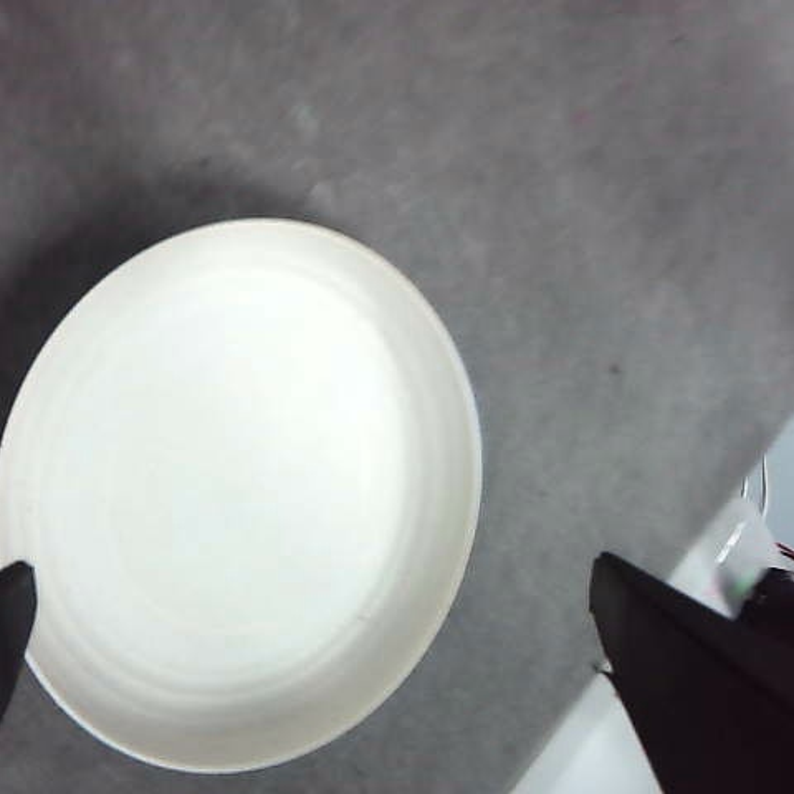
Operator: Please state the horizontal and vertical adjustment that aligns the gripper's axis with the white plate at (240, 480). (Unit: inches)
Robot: left 1.2, down 2.6
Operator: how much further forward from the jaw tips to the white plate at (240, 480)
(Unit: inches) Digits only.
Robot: 6.4
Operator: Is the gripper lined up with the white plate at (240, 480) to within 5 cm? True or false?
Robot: false
